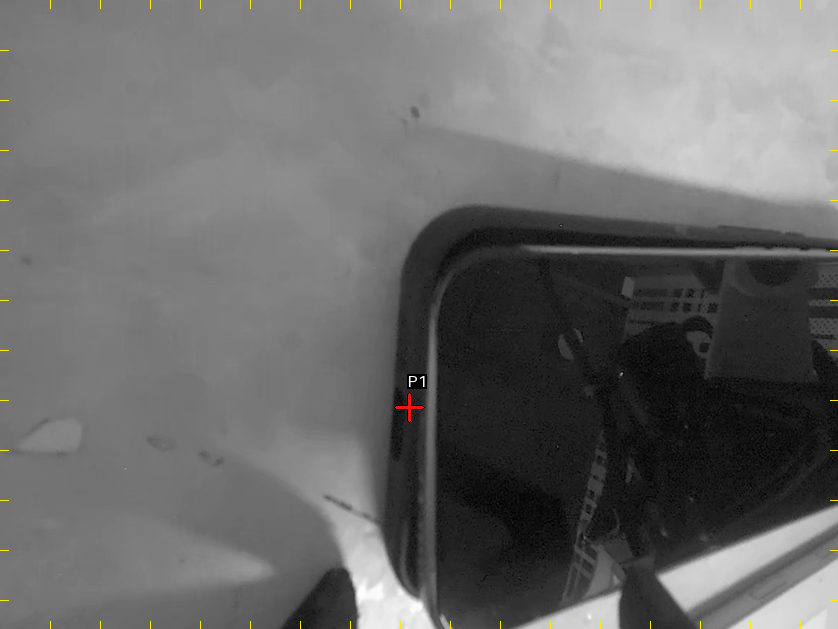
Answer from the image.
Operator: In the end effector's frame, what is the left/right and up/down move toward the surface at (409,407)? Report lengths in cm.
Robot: left 1.3 centimeters and up 3.5 centimeters
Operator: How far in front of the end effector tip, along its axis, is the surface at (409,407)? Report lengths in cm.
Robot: 1.1 centimeters
